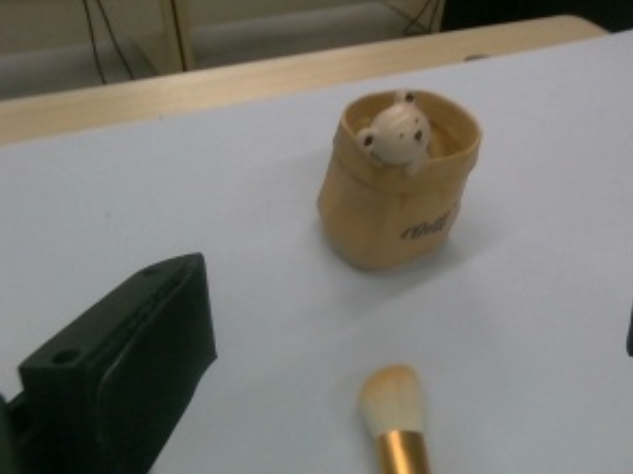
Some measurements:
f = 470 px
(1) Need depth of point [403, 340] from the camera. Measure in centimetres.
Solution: approximately 24.2 cm
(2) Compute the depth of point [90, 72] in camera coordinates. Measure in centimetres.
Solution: approximately 151.5 cm
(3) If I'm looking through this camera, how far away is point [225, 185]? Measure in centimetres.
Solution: approximately 31.8 cm
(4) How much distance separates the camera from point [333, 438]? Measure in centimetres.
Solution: approximately 20.7 cm
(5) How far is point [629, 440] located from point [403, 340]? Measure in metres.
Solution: approximately 0.118 m
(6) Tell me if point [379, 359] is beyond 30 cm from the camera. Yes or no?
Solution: no
